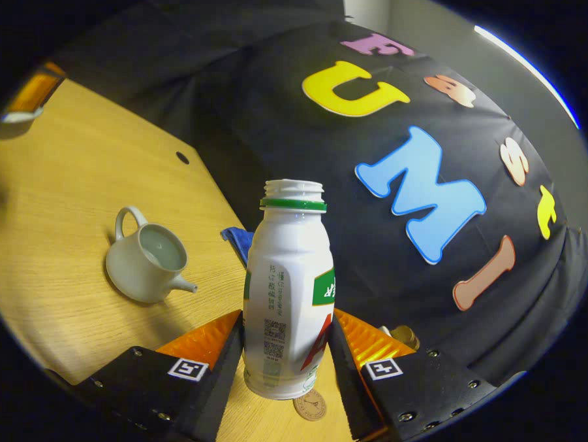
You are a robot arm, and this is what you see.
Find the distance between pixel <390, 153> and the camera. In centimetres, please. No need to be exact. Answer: 49
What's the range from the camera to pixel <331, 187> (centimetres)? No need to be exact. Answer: 53
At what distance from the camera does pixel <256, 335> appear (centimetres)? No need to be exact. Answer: 10
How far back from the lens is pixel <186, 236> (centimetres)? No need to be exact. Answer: 33
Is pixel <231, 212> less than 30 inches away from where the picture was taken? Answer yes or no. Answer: Yes.
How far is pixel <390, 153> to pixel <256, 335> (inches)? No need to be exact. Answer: 22
